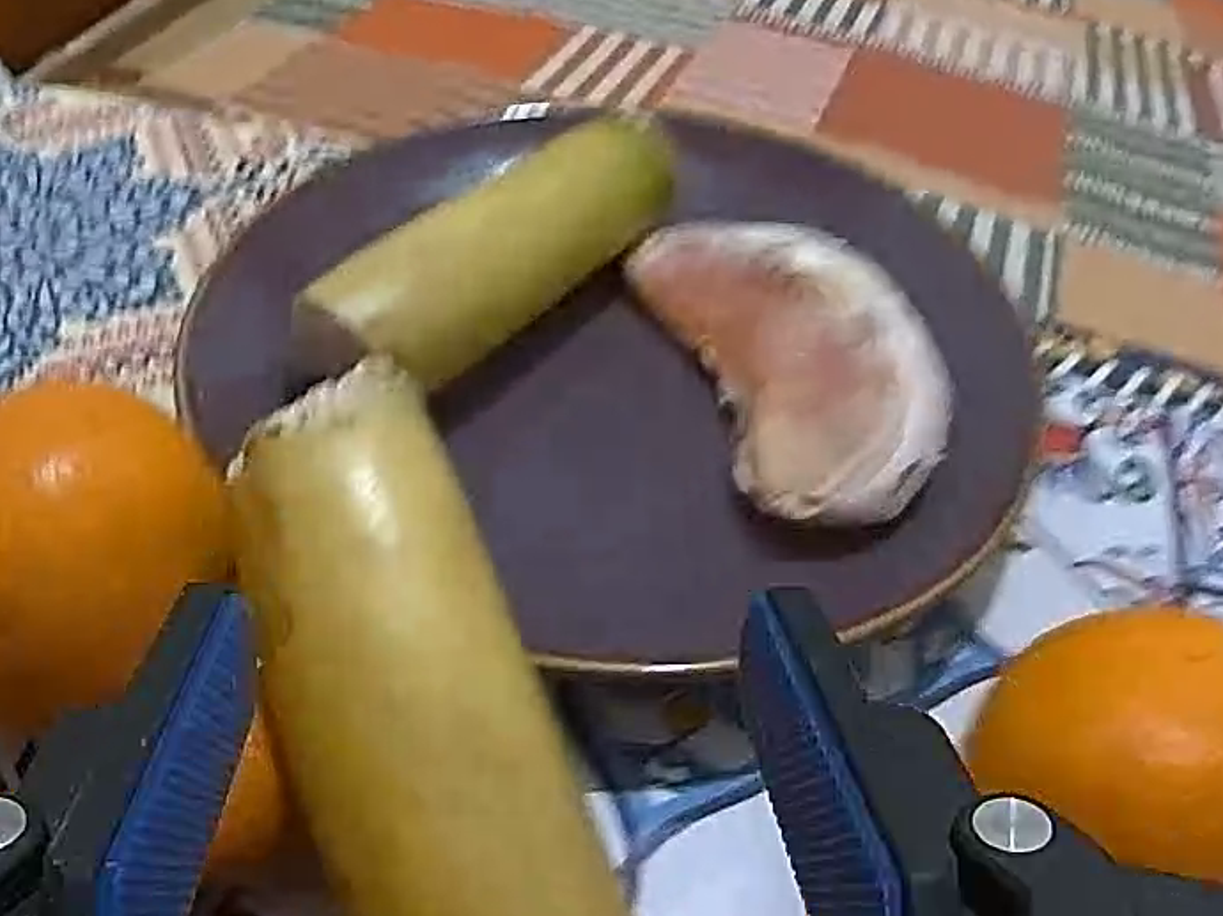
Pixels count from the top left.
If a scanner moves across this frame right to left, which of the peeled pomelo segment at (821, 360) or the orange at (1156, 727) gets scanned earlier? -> the orange
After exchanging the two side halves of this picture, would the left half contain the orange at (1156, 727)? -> yes
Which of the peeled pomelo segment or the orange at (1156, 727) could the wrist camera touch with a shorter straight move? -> the orange
